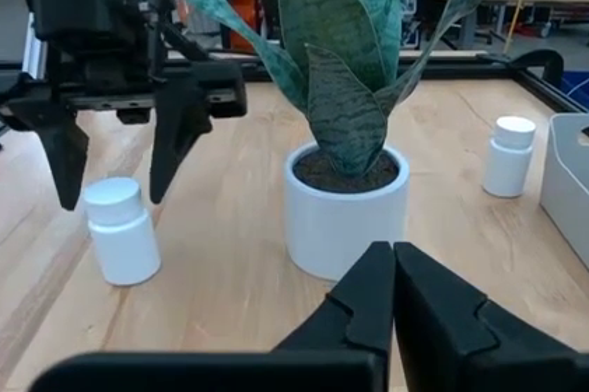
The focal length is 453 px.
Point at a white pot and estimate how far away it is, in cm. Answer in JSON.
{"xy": [346, 213], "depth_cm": 30.6}
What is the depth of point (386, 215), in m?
0.319
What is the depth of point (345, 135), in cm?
29.1
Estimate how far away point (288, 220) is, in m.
0.342
